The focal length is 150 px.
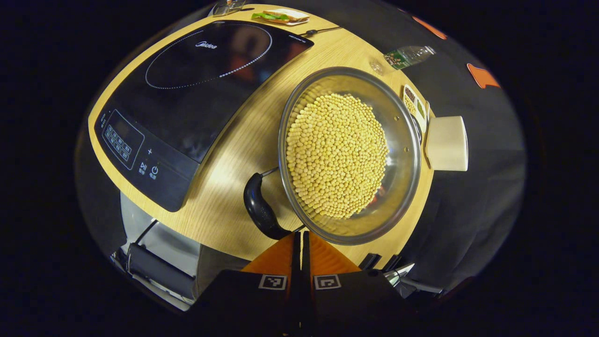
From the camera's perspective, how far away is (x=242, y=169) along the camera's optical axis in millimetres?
187

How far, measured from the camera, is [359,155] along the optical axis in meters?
0.228

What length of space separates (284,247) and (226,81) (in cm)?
19.7

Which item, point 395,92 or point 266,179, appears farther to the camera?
point 395,92

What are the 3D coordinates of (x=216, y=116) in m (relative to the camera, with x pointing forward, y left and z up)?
(0.124, 0.082, 0.063)

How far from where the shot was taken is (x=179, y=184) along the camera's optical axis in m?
0.112

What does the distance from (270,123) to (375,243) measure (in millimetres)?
380

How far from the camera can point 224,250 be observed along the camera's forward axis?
0.576ft

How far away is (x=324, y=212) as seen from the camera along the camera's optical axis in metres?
0.207

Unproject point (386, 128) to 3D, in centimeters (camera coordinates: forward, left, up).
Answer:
(23.4, -16.4, 9.0)

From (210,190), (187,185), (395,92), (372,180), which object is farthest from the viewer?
(395,92)

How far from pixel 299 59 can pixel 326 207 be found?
0.304 metres

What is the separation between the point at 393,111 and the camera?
8.27 inches

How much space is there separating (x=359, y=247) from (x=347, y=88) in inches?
14.32

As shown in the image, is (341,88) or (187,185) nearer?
(187,185)

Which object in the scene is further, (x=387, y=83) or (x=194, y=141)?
(x=387, y=83)

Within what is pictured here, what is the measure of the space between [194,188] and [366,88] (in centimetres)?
31.0

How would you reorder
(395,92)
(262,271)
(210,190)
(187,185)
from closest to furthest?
(262,271), (187,185), (210,190), (395,92)

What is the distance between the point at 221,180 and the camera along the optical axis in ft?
0.576

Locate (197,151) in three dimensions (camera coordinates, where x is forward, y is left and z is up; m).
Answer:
(0.119, 0.097, 0.022)

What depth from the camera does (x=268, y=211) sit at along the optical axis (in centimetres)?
12.9

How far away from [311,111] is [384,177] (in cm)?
18.6

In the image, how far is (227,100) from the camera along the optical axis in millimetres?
127
